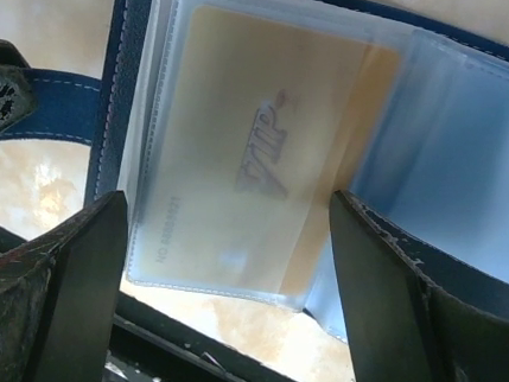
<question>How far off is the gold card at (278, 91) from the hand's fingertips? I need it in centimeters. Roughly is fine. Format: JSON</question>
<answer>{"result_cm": 4}</answer>
